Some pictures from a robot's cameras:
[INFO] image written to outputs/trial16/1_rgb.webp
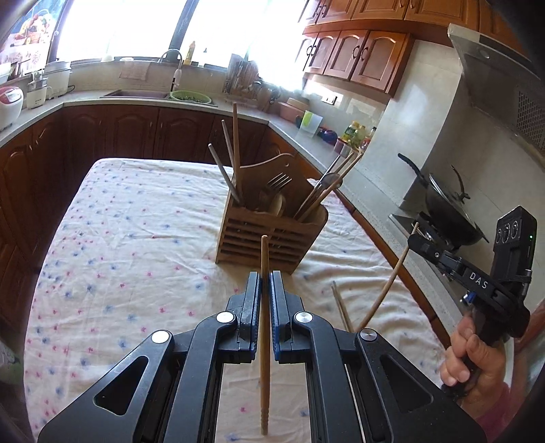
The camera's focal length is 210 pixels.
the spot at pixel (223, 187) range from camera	528 mm
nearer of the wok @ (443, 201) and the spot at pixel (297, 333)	The spot at pixel (297, 333)
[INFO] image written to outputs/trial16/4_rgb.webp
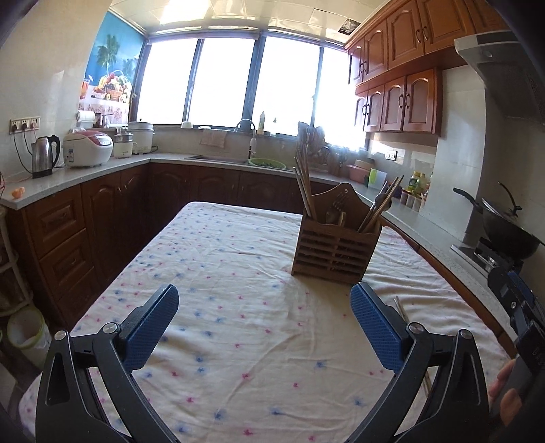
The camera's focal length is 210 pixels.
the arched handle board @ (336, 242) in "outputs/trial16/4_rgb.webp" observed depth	356 mm
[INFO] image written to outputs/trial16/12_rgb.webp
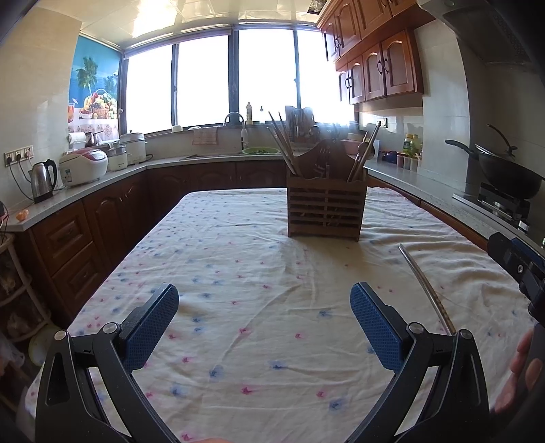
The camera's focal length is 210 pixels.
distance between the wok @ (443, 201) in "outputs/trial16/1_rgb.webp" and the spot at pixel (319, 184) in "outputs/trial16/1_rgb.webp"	540 mm
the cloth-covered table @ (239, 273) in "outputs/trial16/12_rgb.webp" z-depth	298 mm
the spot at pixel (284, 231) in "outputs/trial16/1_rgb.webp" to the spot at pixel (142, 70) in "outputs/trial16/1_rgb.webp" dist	1774 mm
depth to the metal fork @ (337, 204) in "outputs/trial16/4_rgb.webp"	395 mm
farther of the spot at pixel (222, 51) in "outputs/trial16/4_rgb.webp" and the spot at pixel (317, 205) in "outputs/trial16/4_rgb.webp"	The spot at pixel (222, 51) in "outputs/trial16/4_rgb.webp"
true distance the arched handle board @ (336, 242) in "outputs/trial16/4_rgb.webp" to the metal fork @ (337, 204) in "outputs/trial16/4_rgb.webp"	83 mm
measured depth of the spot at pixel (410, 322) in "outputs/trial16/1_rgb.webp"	353 mm
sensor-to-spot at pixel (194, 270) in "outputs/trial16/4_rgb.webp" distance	359 mm
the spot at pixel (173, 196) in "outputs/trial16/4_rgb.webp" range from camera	1478 mm
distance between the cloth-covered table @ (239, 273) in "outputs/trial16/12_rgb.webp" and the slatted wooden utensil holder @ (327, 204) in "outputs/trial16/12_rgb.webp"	195 mm
